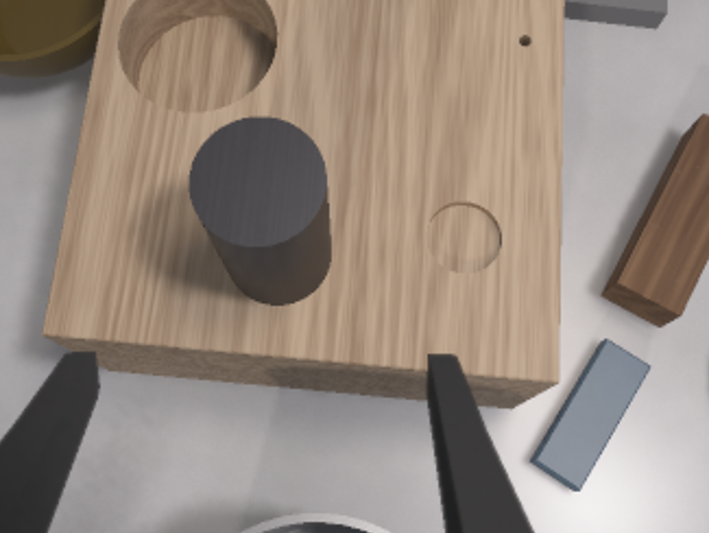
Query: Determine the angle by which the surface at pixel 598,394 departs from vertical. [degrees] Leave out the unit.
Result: 90
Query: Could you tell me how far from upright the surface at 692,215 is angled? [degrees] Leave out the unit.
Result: 90
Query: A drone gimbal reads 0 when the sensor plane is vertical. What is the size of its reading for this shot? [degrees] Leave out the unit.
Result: 76
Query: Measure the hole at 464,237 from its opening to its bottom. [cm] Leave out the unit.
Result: 0.4
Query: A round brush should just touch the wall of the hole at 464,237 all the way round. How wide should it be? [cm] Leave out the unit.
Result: 2.3
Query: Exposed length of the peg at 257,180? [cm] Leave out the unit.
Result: 6.5
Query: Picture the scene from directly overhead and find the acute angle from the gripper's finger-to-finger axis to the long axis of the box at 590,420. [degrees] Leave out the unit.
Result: 56
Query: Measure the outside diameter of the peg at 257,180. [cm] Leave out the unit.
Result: 3.2
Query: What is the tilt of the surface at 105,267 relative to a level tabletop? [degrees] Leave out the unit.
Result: 0
